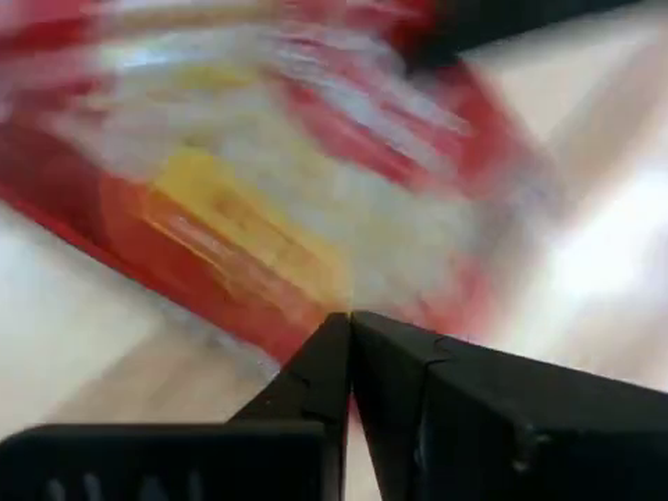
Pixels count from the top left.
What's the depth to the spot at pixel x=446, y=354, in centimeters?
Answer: about 7.1 cm
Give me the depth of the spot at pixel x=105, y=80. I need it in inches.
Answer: about 3.6 in
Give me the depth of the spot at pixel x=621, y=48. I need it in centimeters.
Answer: about 25.9 cm
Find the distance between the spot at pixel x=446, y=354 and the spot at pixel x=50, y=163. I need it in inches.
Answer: about 3.3 in
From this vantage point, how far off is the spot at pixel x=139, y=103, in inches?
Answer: about 3.7 in
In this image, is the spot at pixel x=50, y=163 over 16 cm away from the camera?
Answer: no
